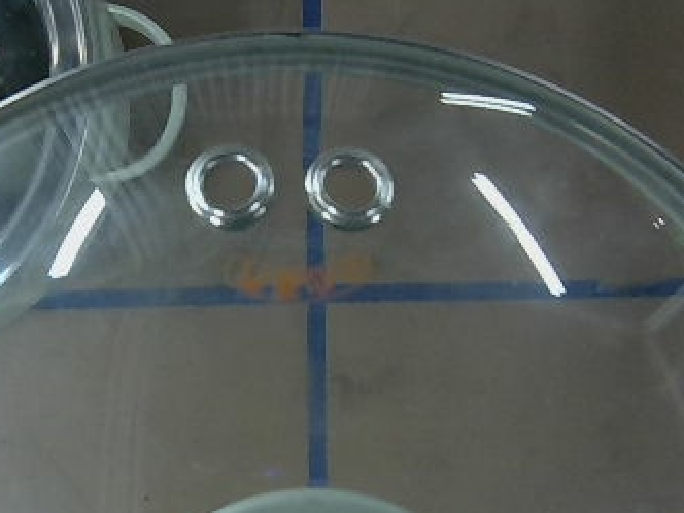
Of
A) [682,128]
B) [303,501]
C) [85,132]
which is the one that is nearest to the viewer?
[303,501]

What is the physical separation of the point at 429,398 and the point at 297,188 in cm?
28.2

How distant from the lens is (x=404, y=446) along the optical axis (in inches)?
19.85

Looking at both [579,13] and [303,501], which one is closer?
[303,501]

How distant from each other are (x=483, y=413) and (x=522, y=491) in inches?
1.64

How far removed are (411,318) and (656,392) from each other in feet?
0.380

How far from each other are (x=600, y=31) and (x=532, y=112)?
1.112ft

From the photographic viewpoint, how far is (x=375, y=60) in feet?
0.637

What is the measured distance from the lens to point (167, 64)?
0.616 feet

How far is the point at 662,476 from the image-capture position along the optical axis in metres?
0.475

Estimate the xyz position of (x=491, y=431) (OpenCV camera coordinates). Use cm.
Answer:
(7.3, 8.6, 47.7)

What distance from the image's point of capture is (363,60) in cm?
19.4

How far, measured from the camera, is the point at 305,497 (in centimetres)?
15.1

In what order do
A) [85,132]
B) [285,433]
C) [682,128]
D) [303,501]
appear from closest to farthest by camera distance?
[303,501] < [85,132] < [285,433] < [682,128]

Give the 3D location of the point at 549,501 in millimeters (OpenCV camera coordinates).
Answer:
(98, 117, 465)

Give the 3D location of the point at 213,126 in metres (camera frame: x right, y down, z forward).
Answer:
(-0.028, -0.028, 0.205)

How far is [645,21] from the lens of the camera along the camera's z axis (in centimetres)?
51.7

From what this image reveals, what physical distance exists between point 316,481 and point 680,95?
27.7 cm

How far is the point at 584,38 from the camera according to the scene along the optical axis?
51.3cm

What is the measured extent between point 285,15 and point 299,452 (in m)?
0.227

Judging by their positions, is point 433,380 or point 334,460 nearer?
point 433,380

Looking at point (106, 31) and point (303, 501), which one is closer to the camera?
point (303, 501)

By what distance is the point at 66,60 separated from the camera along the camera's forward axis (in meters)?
0.363
